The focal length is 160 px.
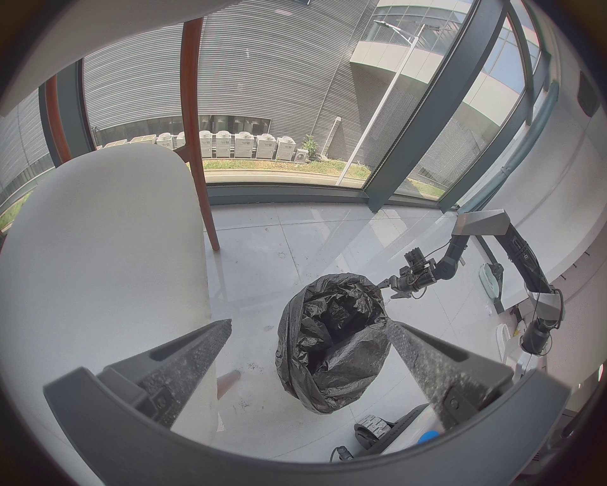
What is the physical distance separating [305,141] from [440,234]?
1517 mm

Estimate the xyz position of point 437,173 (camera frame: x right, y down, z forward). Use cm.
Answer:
(126.6, -65.7, 120.4)

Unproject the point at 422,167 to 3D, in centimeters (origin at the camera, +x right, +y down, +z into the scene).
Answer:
(96.0, -61.1, 107.3)

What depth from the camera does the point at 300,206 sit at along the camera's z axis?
0.833m

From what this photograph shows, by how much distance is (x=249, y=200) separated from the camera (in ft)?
2.358

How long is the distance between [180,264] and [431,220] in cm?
189.2

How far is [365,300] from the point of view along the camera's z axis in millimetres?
352

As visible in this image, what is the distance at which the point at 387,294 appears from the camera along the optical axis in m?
0.693

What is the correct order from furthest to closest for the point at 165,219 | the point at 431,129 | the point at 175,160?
the point at 431,129 → the point at 175,160 → the point at 165,219

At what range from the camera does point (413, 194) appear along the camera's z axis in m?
1.364

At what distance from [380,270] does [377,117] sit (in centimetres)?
75.4

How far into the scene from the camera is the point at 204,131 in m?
0.474

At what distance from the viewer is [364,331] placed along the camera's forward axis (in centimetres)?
27.0

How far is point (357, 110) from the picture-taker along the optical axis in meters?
0.591

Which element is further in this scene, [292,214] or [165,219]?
[292,214]

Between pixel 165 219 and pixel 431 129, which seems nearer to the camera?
pixel 165 219

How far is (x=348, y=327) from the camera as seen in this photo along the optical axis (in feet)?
1.140

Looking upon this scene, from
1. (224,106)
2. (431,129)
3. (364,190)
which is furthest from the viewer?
(364,190)

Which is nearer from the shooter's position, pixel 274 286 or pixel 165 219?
pixel 165 219

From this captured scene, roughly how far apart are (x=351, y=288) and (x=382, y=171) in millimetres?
879

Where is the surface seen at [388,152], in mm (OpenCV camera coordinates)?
(507, -537, 834)

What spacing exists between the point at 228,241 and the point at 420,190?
167.5 centimetres

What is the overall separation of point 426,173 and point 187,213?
5.446ft
